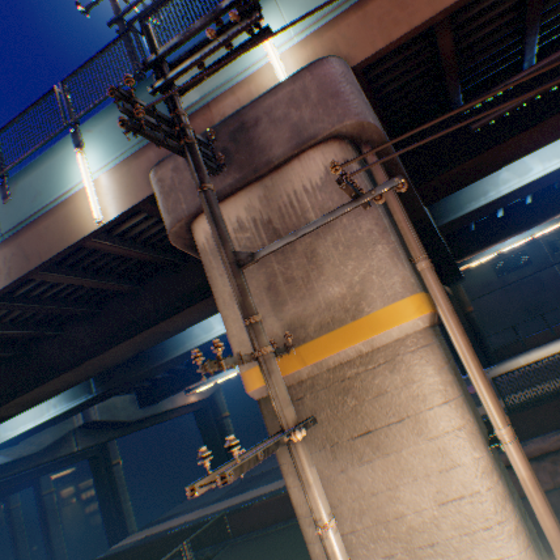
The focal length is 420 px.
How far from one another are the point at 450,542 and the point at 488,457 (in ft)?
3.94

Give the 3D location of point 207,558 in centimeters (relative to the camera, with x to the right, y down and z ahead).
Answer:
(-268, 1073, 1745)

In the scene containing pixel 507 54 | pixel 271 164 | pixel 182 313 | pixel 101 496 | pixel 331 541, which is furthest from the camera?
pixel 101 496

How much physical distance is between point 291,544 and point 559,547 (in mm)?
10351

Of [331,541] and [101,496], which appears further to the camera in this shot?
[101,496]

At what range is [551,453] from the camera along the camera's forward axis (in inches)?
488

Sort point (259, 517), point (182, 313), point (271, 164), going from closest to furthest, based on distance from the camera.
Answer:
1. point (271, 164)
2. point (182, 313)
3. point (259, 517)

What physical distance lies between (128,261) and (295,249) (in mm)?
7239

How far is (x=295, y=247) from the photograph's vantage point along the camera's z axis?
6722 mm

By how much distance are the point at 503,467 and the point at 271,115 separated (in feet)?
21.8

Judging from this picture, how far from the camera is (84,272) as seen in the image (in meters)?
12.1

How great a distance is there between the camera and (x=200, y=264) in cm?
1271

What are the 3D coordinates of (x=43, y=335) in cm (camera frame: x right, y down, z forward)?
(-743, 171, 1459)

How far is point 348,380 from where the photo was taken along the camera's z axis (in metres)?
6.25

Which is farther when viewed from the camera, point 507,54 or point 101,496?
point 101,496

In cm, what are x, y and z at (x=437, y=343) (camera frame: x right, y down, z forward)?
(232, 91, 593)

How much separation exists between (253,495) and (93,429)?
1443 cm

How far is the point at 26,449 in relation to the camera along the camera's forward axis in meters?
26.9

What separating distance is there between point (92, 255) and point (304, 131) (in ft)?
24.0

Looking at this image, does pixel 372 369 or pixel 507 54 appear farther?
pixel 507 54

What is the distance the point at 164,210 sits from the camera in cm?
797

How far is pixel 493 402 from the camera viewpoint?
5.74 metres

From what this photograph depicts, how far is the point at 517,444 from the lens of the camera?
5.63 m
